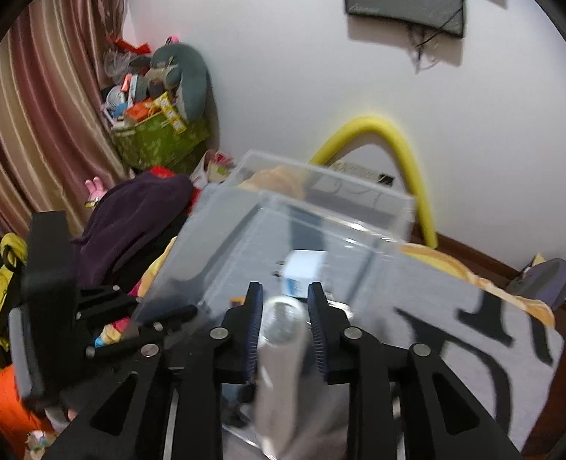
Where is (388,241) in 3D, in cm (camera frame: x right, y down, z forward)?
(11.1, 1.2, 22.2)

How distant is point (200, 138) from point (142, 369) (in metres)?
1.419

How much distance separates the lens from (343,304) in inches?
7.72

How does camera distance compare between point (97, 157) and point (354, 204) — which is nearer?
point (354, 204)

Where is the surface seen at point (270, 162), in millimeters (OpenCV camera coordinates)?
(-12, -65, 213)

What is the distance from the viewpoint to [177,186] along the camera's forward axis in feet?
1.496

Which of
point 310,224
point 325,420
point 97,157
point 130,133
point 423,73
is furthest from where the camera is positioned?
point 97,157

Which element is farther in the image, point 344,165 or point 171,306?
point 344,165

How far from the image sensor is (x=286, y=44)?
28.53 inches

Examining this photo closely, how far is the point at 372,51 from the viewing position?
596 mm

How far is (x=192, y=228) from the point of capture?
27.1 cm

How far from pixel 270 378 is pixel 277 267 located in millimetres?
110

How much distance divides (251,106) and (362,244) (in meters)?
1.092

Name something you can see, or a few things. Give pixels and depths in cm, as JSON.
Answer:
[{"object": "bin", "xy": [324, 217], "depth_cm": 25.1}, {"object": "yellow foam tube", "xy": [401, 154], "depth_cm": 80.2}]

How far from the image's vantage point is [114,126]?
971 mm

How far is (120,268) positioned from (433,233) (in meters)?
1.237

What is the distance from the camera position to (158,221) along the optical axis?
0.393 m

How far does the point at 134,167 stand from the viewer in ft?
4.112
